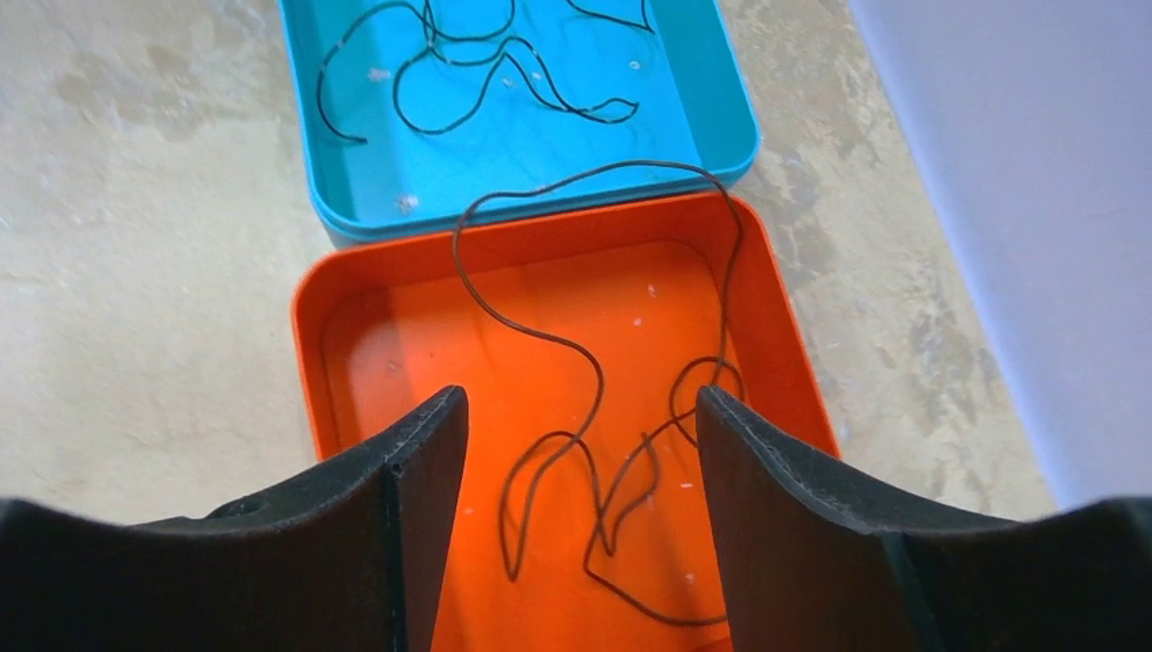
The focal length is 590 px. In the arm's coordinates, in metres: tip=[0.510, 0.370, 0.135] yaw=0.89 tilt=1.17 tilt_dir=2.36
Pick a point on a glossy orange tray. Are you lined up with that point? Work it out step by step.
Glossy orange tray: at (602, 275)
Going straight down, the gripper lands at: (525, 435)
Offset right in the picture ≈ 0.034 m
Offset up in the picture ≈ 0.076 m
Picture right, in the arm's axes = (cos(yaw), sin(yaw)) = (cos(0.89), sin(0.89)) = (0.629, 0.777)
Picture up, in the arm's axes = (-sin(yaw), cos(yaw)) = (-0.777, 0.629)
Move = offset right × picture right + offset up × picture up = 0.034 × (0.629, 0.777) + 0.076 × (-0.777, 0.629) = (-0.038, 0.074) m
Target = tip + move = (0.510, 0.370) + (-0.038, 0.074) = (0.472, 0.444) m
Distance to move = √((-0.038)² + 0.074²) = 0.083 m
Lined up (within 0.02 m)? 0.083 ≥ 0.02, so no
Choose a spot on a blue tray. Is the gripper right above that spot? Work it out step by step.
Blue tray: at (394, 186)
Going straight down, the gripper lands at: (525, 435)
Offset right in the picture ≈ -0.064 m
Offset up in the picture ≈ 0.112 m
Picture right, in the arm's axes = (cos(yaw), sin(yaw)) = (cos(0.89), sin(0.89)) = (0.629, 0.777)
Picture up, in the arm's axes = (-sin(yaw), cos(yaw)) = (-0.777, 0.629)
Move = offset right × picture right + offset up × picture up = -0.064 × (0.629, 0.777) + 0.112 × (-0.777, 0.629) = (-0.127, 0.021) m
Target = tip + move = (0.510, 0.370) + (-0.127, 0.021) = (0.383, 0.391) m
Distance to move = √((-0.127)² + 0.021²) = 0.129 m
Lined up (within 0.02 m)? 0.129 ≥ 0.02, so no
